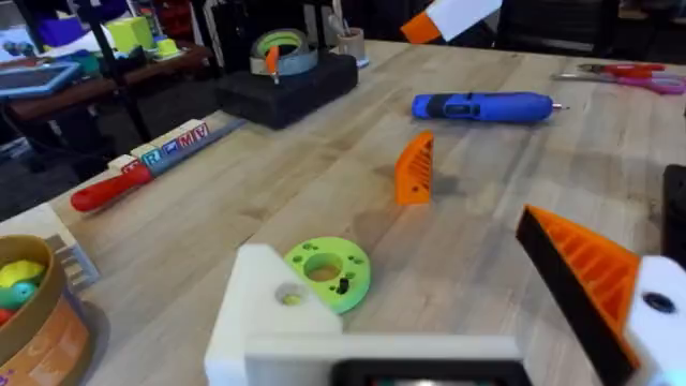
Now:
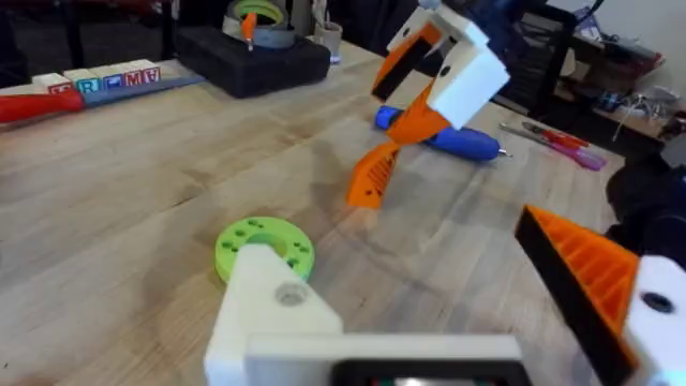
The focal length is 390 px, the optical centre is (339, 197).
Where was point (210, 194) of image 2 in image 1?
[268, 227]
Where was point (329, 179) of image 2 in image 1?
[376, 184]
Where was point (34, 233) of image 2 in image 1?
[132, 297]
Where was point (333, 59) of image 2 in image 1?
[360, 63]
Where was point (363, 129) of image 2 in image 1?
[403, 124]
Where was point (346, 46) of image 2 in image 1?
[373, 45]
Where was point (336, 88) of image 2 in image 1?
[369, 91]
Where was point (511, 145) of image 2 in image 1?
[569, 94]
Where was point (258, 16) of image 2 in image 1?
[280, 47]
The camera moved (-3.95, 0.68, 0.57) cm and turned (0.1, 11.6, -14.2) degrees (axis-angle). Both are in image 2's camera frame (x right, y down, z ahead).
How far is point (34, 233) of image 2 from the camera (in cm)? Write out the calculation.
Match in image 1: (132, 297)
Lens distortion: small
Without the rotation = (132, 297) rotated by (-0.1, -11.6, 14.2) degrees = (-5, 240)
Shift in x = -5 - 34 = -39 px
Pixels from centre = -5 - 339 = -344 px
Depth = (focal length * move right - pixels from centre * move ahead) / shift = (390 * (-3.95) - (-344) * 0.57) / (-39) = (-1540.5 - (-196.08)) / (-39) = -1344.42 / (-39) = 34.5 cm
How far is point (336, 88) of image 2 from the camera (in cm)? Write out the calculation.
Match in image 1: (369, 91)
Lens distortion: small
Without the rotation = (369, 91) rotated by (-0.1, -11.6, 14.2) degrees = (316, 93)
Shift in x = 316 - 336 = -20 px
Pixels from centre = 316 - 339 = -23 px
Depth = (focal length * move right - pixels from centre * move ahead) / shift = (390 * (-3.95) - (-23) * 0.57) / (-20) = (-1540.5 - (-13.11)) / (-20) = -1527.39 / (-20) = 76.4 cm
